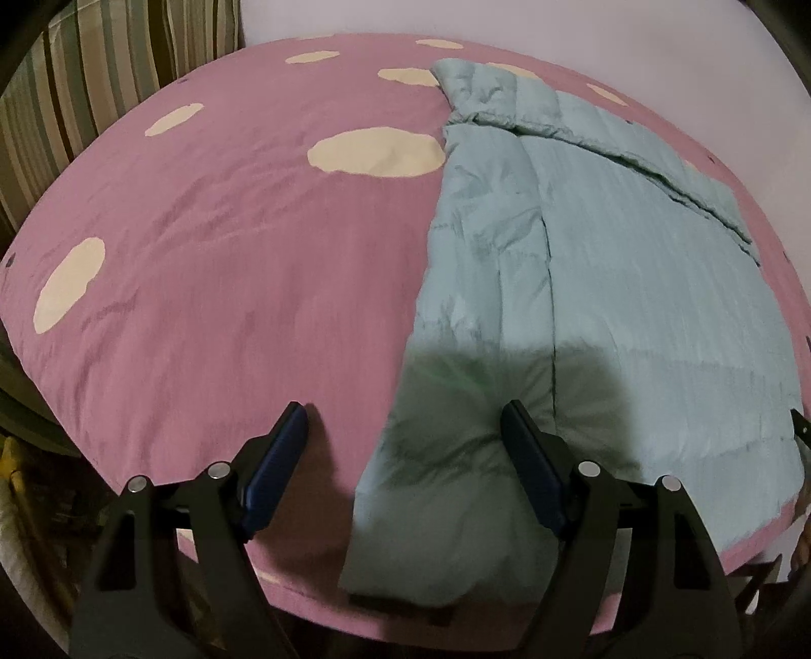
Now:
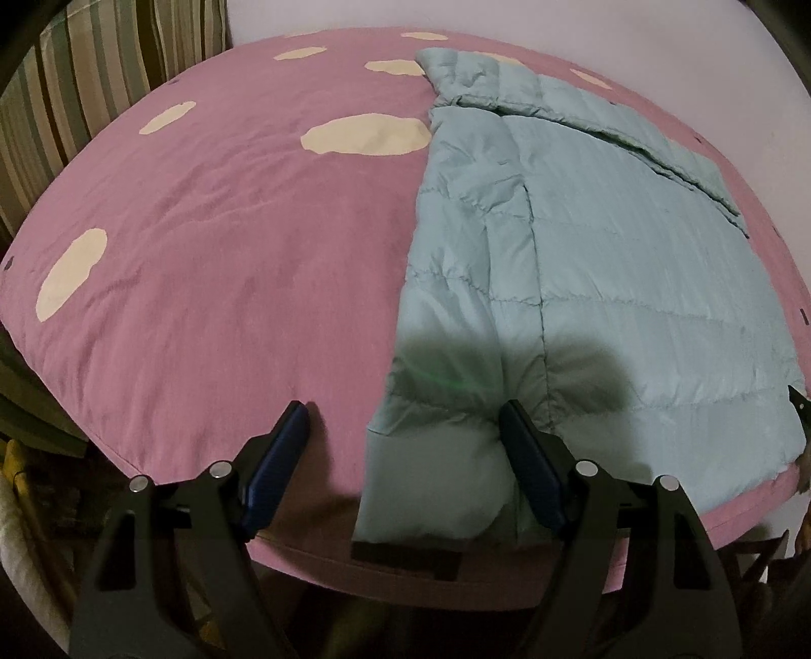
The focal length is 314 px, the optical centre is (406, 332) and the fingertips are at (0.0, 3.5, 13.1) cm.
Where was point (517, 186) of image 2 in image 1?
[534, 220]
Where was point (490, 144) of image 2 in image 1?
[508, 170]
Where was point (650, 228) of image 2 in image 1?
[668, 267]
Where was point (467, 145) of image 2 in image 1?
[483, 172]
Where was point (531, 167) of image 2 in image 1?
[550, 198]
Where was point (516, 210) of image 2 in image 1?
[532, 248]
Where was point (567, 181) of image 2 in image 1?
[586, 214]
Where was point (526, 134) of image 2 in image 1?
[545, 158]
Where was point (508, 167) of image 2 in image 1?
[525, 198]
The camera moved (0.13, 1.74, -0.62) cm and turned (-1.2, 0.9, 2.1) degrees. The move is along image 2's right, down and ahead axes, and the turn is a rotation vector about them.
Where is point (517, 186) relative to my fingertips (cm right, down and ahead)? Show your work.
Same point in image 1: (534, 220)
Lens distortion: too large to triangulate
Estimated depth ≈ 14.4 cm
Right of the camera ≈ 5.8 cm
Down from the camera ≈ -7.6 cm
From the fingertips = (right, down, depth) - fingertips = (5.8, -7.6, 14.4) - (0.0, 3.5, 13.1) = (5.8, -11.1, 1.3) cm
Between the fingers? no
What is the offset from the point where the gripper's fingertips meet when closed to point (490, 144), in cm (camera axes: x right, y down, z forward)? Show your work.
Same point in image 1: (508, 170)
Lens distortion: too large to triangulate
Estimated depth ≈ 16.3 cm
Right of the camera ≈ 5.2 cm
Down from the camera ≈ -11.5 cm
From the fingertips = (right, down, depth) - fingertips = (5.2, -11.5, 16.3) - (0.0, 3.5, 13.1) = (5.2, -15.0, 3.2) cm
Between the fingers? no
